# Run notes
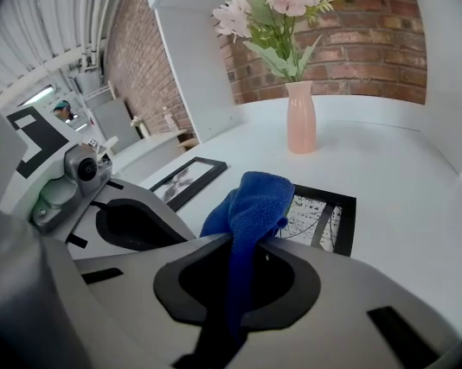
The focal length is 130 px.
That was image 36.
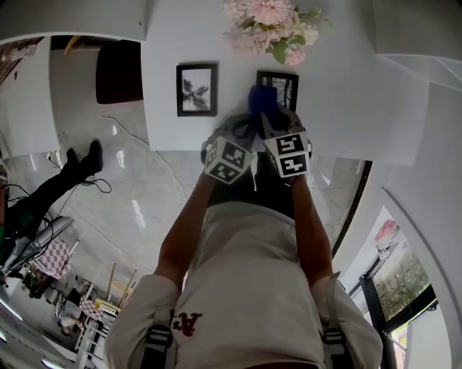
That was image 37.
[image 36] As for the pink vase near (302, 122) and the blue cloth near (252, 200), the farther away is the pink vase.
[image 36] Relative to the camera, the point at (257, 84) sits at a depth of 45.9 cm.
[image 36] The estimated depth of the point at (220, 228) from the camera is 11.7 cm.
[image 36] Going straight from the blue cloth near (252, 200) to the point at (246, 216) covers 1.5 cm.
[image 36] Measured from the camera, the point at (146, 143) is 117.7 cm away.
